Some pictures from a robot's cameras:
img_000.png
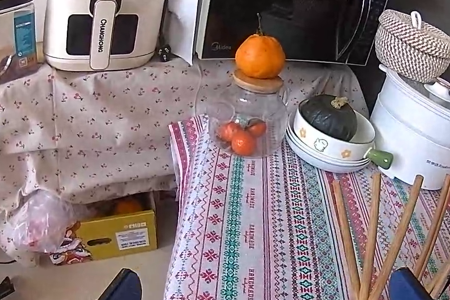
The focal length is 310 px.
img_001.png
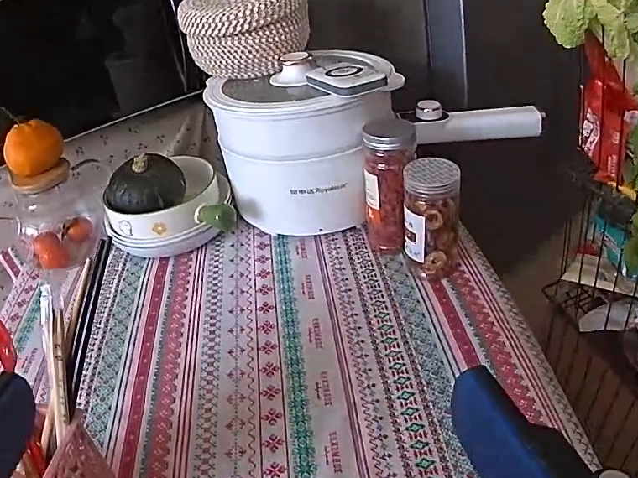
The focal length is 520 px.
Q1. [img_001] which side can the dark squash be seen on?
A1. Left.

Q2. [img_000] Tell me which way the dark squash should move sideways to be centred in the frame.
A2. Left.

